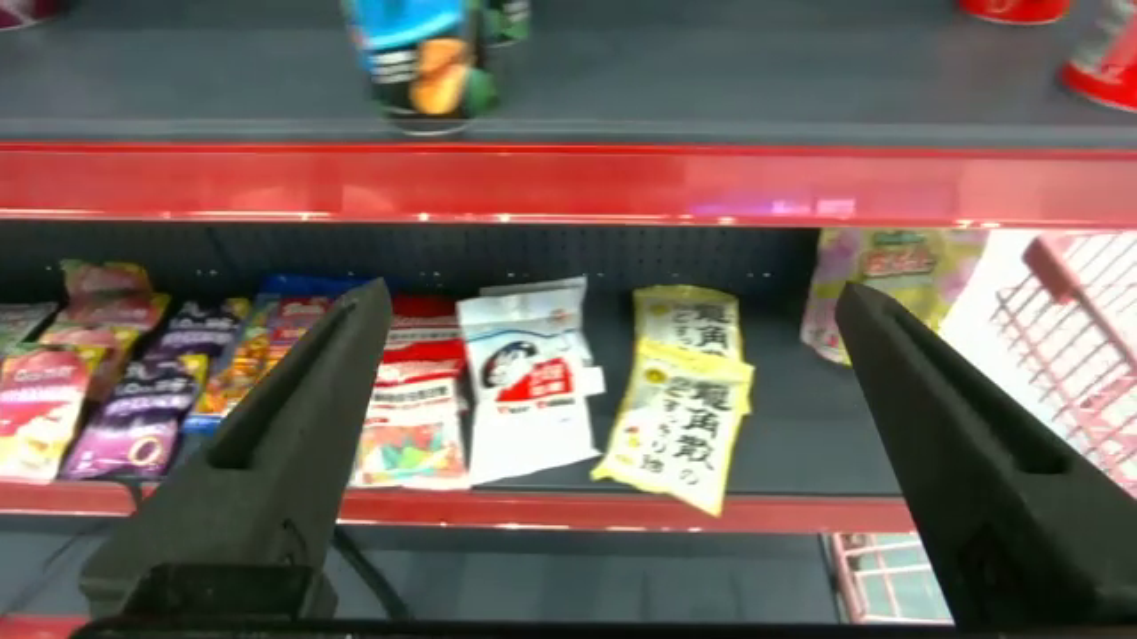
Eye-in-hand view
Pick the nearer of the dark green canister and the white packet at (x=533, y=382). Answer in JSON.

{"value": "dark green canister"}

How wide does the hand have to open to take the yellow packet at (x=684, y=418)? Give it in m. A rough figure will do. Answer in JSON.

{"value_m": 0.12}

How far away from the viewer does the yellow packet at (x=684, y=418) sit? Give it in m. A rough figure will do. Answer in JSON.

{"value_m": 0.64}

